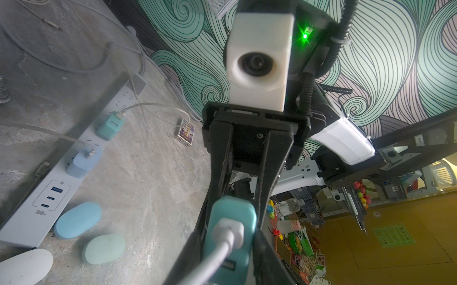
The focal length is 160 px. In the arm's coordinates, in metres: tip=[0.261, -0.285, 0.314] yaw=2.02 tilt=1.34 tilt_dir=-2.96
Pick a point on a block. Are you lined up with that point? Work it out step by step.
Block: pixel (215, 220)
Where the gripper would land if lowered vertically: (225, 235)
Offset right in the image ≈ -0.011 m
Offset up in the image ≈ 0.004 m
Image right, in the arm's axes = (cos(yaw), sin(yaw)) = (cos(2.02), sin(2.02)) = (-0.434, 0.901)
Image up, in the arm's axes = (-sin(yaw), cos(yaw)) = (-0.901, -0.434)
Move = offset right × image right + offset up × image up = -0.011 × (-0.434, 0.901) + 0.004 × (-0.901, -0.434) = (0.001, -0.012) m
Target = tip + move = (0.261, -0.285) + (0.001, -0.012) = (0.262, -0.297) m
Length of the move = √(0.001² + (-0.012)²) = 0.012 m
Lined up (within 0.02 m)? 0.012 < 0.02, so yes
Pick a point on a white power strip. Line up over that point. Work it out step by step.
White power strip: pixel (49, 197)
Where the gripper would land if lowered vertically: (225, 235)
Offset right in the image ≈ -0.083 m
Offset up in the image ≈ 0.080 m
Image right, in the arm's axes = (cos(yaw), sin(yaw)) = (cos(2.02), sin(2.02)) = (-0.434, 0.901)
Image up, in the arm's axes = (-sin(yaw), cos(yaw)) = (-0.901, -0.434)
Move = offset right × image right + offset up × image up = -0.083 × (-0.434, 0.901) + 0.080 × (-0.901, -0.434) = (-0.036, -0.110) m
Target = tip + move = (0.261, -0.285) + (-0.036, -0.110) = (0.225, -0.395) m
Length of the move = √((-0.036)² + (-0.110)²) = 0.116 m
Already lined up (within 0.02 m)? 0.116 ≥ 0.02, so no
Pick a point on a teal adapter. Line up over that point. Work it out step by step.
Teal adapter: pixel (110, 127)
Where the gripper would land if lowered vertically: (225, 235)
Offset right in the image ≈ -0.071 m
Offset up in the image ≈ 0.203 m
Image right, in the arm's axes = (cos(yaw), sin(yaw)) = (cos(2.02), sin(2.02)) = (-0.434, 0.901)
Image up, in the arm's axes = (-sin(yaw), cos(yaw)) = (-0.901, -0.434)
Move = offset right × image right + offset up × image up = -0.071 × (-0.434, 0.901) + 0.203 × (-0.901, -0.434) = (-0.152, -0.152) m
Target = tip + move = (0.261, -0.285) + (-0.152, -0.152) = (0.109, -0.437) m
Length of the move = √((-0.152)² + (-0.152)²) = 0.215 m
Already lined up (within 0.02 m)? 0.215 ≥ 0.02, so no
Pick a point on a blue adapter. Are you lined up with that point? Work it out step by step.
Blue adapter: pixel (84, 162)
Where the gripper would land if lowered vertically: (225, 235)
Offset right in the image ≈ -0.073 m
Offset up in the image ≈ 0.124 m
Image right, in the arm's axes = (cos(yaw), sin(yaw)) = (cos(2.02), sin(2.02)) = (-0.434, 0.901)
Image up, in the arm's axes = (-sin(yaw), cos(yaw)) = (-0.901, -0.434)
Move = offset right × image right + offset up × image up = -0.073 × (-0.434, 0.901) + 0.124 × (-0.901, -0.434) = (-0.080, -0.120) m
Target = tip + move = (0.261, -0.285) + (-0.080, -0.120) = (0.181, -0.405) m
Length of the move = √((-0.080)² + (-0.120)²) = 0.144 m
Lined up (within 0.02 m)? 0.144 ≥ 0.02, so no
